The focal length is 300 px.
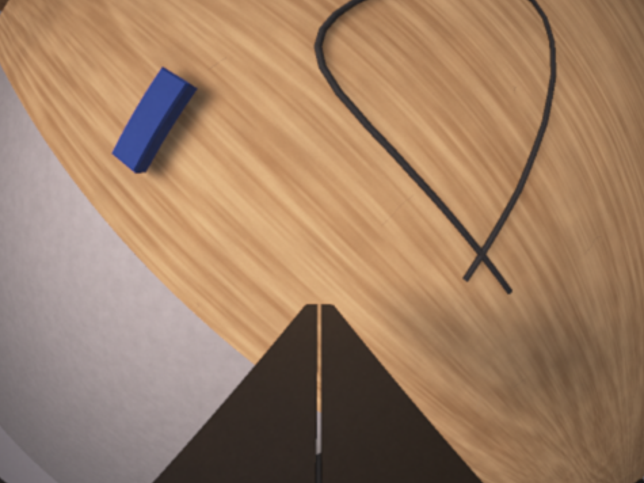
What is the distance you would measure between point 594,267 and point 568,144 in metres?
0.086

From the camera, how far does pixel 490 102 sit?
12.5cm

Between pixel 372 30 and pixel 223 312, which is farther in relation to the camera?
pixel 223 312

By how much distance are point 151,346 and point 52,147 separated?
1345 millimetres

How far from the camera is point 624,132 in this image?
4.87 inches

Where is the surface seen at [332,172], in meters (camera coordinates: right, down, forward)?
(0.005, -0.031, 0.134)

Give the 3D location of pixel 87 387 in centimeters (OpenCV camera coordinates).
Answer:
(-140.5, 86.8, 127.2)

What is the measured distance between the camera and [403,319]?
15.0 centimetres

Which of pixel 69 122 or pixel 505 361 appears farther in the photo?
pixel 505 361

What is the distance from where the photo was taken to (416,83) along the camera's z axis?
4.88 inches

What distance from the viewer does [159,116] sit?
0.115 meters

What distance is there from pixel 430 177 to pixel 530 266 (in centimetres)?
8.2

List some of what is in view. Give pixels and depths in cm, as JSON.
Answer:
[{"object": "block", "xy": [152, 120], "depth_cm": 11.5}]

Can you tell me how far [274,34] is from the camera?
119 mm

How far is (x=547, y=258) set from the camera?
0.143 meters

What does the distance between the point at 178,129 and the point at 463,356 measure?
0.197 metres

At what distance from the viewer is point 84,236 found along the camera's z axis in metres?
1.071
